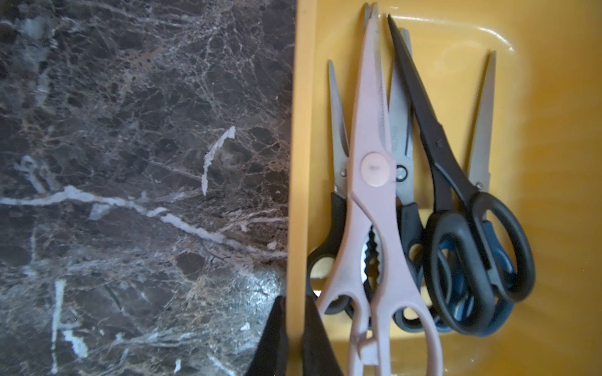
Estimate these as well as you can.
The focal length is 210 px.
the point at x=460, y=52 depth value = 132 mm
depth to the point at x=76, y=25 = 112 mm
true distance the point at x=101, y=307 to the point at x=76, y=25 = 149 mm
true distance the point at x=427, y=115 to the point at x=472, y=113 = 45 mm
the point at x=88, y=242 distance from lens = 122 mm
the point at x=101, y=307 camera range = 125 mm
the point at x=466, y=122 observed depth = 135 mm
